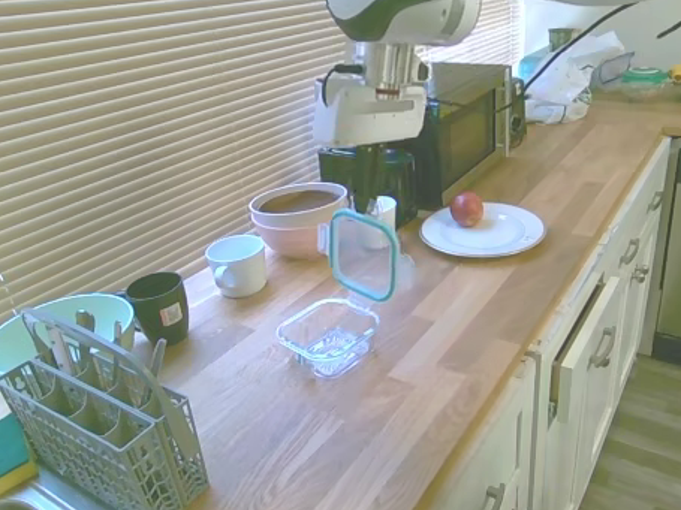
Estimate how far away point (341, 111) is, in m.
0.69
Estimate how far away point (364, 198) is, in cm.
80.9
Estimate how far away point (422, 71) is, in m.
0.78
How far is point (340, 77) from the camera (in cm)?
69.7
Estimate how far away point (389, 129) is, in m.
0.78
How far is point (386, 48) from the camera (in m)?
0.71
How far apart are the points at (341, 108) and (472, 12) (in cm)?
18.1
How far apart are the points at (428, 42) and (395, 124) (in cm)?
15.5
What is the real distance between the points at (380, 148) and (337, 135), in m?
0.10
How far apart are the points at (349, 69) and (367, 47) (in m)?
0.04
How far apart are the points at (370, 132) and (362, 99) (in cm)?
4.5
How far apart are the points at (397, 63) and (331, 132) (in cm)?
12.0
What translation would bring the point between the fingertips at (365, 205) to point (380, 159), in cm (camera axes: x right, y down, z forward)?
2.2, -6.1, -2.3
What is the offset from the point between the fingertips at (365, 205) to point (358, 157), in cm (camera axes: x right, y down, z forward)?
-0.8, -6.1, -3.6
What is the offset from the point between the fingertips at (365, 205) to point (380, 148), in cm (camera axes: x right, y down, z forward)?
2.2, -7.4, -3.0
